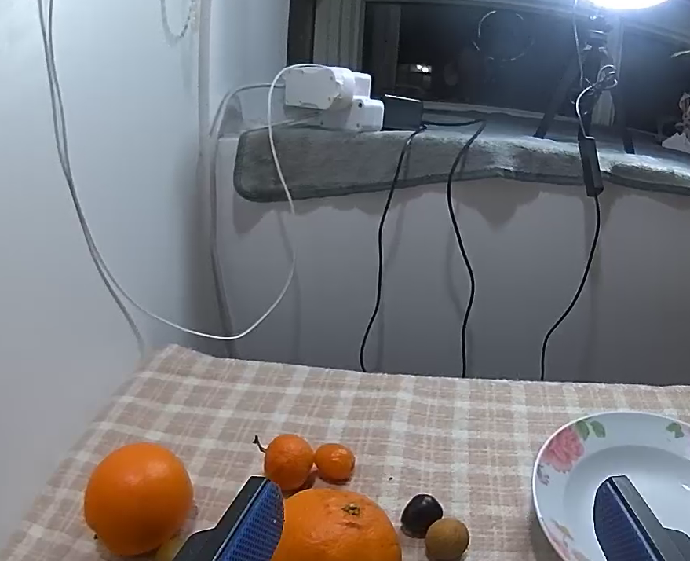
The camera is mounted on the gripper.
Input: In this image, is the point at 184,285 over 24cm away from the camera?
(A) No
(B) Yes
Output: B
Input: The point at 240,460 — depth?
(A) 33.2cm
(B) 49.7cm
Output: A
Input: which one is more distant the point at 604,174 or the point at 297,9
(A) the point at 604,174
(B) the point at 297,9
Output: B
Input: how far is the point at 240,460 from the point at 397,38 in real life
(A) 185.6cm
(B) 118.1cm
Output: B
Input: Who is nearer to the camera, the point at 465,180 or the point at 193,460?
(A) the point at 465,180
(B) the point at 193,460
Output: B
